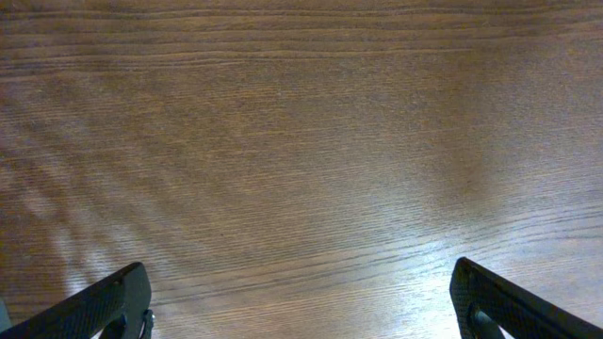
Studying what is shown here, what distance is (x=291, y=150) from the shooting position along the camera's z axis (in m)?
0.21

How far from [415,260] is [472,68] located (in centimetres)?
15.1

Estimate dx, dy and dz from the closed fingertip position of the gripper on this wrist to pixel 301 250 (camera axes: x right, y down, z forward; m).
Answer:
(0.001, 0.027, 0.135)

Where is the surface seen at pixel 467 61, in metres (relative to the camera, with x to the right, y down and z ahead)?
(0.115, -0.075, 0.211)

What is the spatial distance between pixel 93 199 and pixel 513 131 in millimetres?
303

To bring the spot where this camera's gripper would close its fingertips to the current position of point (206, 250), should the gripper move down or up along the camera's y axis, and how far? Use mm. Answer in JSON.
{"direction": "down", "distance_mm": 24}

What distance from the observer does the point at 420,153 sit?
0.22 metres

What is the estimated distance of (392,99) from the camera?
0.21 m

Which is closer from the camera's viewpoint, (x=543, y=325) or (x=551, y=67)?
(x=543, y=325)

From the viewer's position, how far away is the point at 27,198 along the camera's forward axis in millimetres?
192

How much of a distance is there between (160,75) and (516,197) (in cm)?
27.9

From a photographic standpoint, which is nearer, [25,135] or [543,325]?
[543,325]

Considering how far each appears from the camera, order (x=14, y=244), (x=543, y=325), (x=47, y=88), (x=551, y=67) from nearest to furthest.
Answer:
1. (x=543, y=325)
2. (x=47, y=88)
3. (x=14, y=244)
4. (x=551, y=67)

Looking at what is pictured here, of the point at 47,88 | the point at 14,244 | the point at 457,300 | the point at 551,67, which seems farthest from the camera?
the point at 551,67

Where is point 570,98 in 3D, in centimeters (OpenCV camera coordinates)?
(20.3, -5.5, 23.0)

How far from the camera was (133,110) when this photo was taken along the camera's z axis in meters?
0.19

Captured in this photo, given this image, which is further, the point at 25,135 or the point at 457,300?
the point at 25,135

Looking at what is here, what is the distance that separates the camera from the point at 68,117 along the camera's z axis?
18.4cm

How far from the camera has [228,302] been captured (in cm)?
23.2

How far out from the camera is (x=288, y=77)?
7.73 inches

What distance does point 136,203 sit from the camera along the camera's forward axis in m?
0.20

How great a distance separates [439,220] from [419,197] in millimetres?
28

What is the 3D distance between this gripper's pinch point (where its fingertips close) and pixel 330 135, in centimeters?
13.0

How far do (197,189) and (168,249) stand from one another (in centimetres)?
4.9

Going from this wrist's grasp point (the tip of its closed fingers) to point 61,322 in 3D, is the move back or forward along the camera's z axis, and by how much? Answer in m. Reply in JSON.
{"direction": "back", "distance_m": 0.034}

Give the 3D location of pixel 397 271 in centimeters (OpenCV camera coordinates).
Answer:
(7.7, 8.2, 24.8)

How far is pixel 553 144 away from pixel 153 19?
0.30 metres
